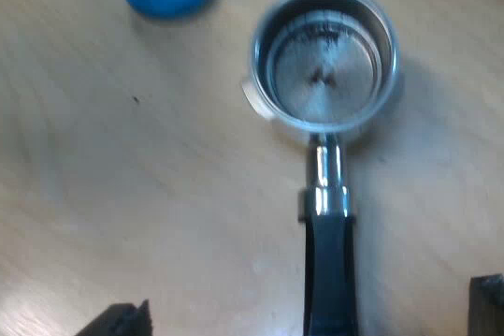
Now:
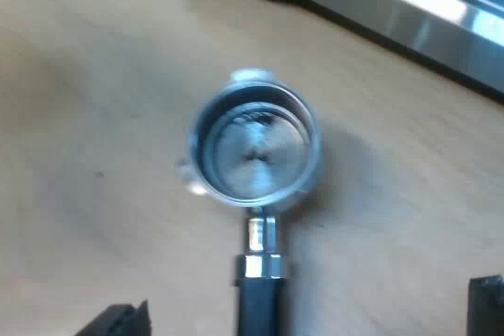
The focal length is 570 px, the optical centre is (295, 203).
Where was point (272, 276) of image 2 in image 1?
[342, 212]
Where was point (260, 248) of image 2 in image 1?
[325, 181]
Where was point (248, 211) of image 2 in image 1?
[313, 138]
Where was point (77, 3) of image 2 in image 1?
out of view
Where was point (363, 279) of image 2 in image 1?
[430, 217]
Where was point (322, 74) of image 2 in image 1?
out of view
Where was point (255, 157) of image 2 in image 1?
[319, 79]
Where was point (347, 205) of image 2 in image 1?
[409, 138]
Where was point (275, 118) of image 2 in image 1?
[342, 36]
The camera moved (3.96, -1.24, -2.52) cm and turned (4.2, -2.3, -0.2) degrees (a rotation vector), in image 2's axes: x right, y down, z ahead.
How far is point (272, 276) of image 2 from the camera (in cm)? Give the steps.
Match in image 1: (342, 212)
Lens distortion: small
Without the rotation = (342, 212) rotated by (-4.2, 2.3, 0.2) degrees = (365, 254)
Shift in x = 365 - 272 = 93 px
Pixels from centre = 365 - 295 = 70 px
Depth = (focal length * move right - pixels from centre * move ahead) / shift = (570 * 3.96 - 70 * (-2.52)) / 93 = (2257.2 - (-176.4)) / 93 = 2433.6 / 93 = 26.2 cm
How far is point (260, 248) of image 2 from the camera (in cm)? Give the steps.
Match in image 1: (325, 181)
Lens distortion: small
Without the rotation = (325, 181) rotated by (-4.2, 2.3, 0.2) degrees = (348, 223)
Shift in x = 348 - 260 = 88 px
Pixels from centre = 348 - 295 = 53 px
Depth = (focal length * move right - pixels from centre * move ahead) / shift = (570 * 3.96 - 53 * (-2.52)) / 88 = (2257.2 - (-133.56)) / 88 = 2390.76 / 88 = 27.2 cm
